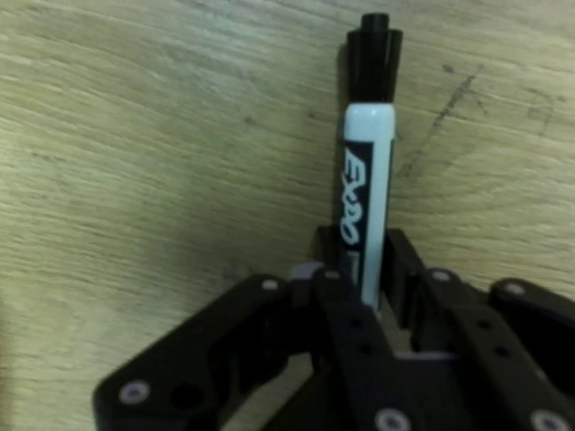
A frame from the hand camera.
the spot at pixel (31,227) z distance from camera (centimeters): 16.5
the spot at pixel (314,216) distance from viewpoint (centimeters): 16.8
direct distance the spot at pixel (123,170)–the spot at pixel (31,227) (centimeters): 4.3
lens-to-spot at pixel (470,217) distance (centimeters): 17.1
